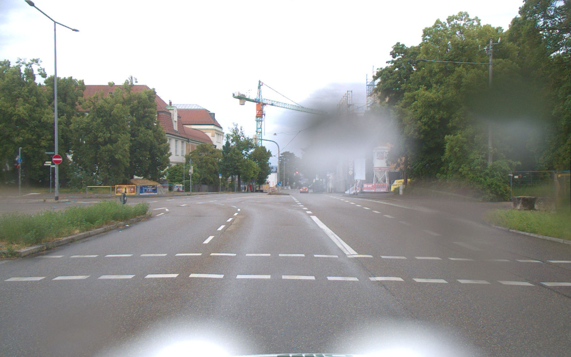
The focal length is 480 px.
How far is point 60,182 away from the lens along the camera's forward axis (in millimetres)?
64813

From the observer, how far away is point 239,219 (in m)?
18.2

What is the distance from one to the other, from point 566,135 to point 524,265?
43.4 ft

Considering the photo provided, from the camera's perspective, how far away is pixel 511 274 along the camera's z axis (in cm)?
814

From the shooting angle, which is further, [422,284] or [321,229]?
[321,229]

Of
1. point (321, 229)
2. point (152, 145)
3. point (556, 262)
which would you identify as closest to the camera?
point (556, 262)

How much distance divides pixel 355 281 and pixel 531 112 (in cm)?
1578

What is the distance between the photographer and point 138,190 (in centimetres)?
4626

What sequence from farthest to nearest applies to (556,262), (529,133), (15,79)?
(15,79) > (529,133) > (556,262)

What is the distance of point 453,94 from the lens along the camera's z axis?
37269 mm

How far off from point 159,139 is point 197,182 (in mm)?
9570

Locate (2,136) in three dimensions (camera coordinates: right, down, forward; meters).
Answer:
(-30.36, -3.95, 50.71)

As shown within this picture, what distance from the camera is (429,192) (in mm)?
41676

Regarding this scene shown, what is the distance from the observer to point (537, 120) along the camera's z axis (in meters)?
21.5

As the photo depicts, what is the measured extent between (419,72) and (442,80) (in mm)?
3223

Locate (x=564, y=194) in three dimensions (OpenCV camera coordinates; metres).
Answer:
(13.99, 0.92, 24.46)

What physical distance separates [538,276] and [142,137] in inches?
2117

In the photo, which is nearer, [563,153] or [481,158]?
[563,153]

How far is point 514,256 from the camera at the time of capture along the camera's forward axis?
10.3 metres

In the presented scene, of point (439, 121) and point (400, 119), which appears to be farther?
point (439, 121)

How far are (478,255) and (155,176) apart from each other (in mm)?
54620

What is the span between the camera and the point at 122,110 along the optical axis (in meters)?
52.2

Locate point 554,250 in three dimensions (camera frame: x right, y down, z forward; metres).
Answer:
(6.32, 1.69, 11.46)
